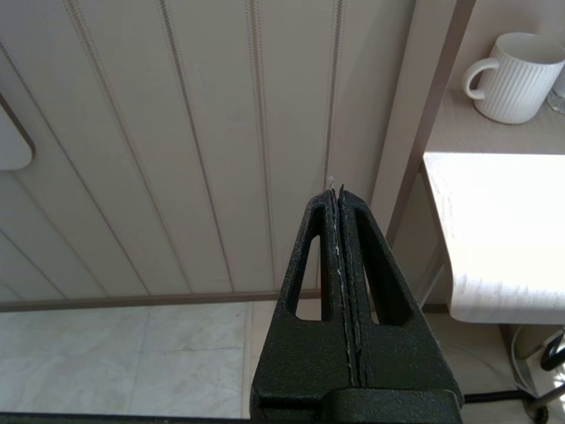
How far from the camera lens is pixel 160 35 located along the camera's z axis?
1.897 ft

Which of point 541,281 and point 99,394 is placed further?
point 99,394

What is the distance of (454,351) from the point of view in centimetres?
107.2

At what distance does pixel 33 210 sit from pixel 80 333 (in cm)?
46.2

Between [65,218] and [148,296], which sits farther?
[148,296]

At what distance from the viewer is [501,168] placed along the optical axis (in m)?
0.48

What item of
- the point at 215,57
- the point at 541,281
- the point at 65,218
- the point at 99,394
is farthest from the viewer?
the point at 99,394

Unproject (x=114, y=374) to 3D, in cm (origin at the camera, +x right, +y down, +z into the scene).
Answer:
(-46.5, 44.9, 107.4)

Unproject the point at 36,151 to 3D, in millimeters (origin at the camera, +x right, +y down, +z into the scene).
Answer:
(-465, -115, 748)

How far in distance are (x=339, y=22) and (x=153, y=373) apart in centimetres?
98.3

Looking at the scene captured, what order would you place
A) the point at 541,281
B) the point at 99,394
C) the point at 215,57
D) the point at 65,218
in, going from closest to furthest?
the point at 541,281, the point at 215,57, the point at 65,218, the point at 99,394

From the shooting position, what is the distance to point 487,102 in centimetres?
53.8

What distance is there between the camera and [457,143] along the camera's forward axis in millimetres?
512

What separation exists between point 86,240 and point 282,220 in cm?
48.5

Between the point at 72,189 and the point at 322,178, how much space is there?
0.52m

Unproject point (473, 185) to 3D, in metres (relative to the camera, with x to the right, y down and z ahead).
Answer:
(0.234, -0.033, 0.462)

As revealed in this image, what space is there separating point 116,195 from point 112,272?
0.33m

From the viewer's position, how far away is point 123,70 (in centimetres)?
62.3

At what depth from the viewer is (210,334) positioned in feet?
3.68

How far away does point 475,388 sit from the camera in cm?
100.6

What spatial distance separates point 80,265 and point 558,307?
1.06m

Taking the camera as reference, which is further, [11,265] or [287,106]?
[11,265]

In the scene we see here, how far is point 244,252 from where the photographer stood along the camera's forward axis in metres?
1.01
